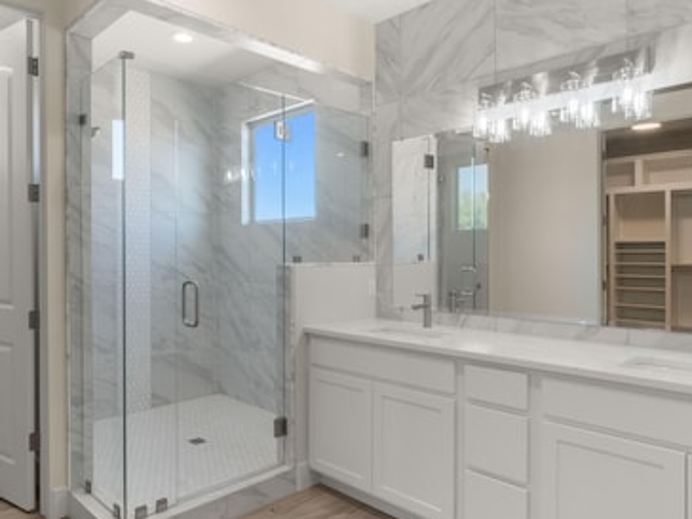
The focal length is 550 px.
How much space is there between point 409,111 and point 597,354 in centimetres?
169

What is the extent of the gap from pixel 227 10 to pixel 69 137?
100 centimetres

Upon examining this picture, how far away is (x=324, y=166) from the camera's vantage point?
3.50 metres

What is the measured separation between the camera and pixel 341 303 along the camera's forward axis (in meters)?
3.21

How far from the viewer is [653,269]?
2468 millimetres

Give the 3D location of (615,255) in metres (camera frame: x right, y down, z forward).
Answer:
(1.18, -0.02, 2.57)

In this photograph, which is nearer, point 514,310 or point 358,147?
point 514,310

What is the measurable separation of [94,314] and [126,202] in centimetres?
58

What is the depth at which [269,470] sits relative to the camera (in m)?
2.88

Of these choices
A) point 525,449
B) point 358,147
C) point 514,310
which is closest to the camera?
point 525,449

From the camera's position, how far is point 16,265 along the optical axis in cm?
255

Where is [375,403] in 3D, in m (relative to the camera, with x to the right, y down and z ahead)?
(0.13, 0.69, 2.67)

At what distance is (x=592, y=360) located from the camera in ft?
7.10

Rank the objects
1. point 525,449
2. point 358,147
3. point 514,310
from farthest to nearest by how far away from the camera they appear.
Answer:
point 358,147 → point 514,310 → point 525,449

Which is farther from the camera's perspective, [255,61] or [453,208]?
[255,61]

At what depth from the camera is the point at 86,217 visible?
2.51 m

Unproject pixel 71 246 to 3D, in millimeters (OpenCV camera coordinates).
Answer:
(-1346, -64, 2543)

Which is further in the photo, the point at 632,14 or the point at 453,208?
the point at 453,208

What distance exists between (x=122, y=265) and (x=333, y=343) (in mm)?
1135

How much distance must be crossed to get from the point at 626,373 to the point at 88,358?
7.37 feet

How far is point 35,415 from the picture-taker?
8.34ft

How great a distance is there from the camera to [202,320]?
11.0ft

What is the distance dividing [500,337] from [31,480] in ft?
7.83
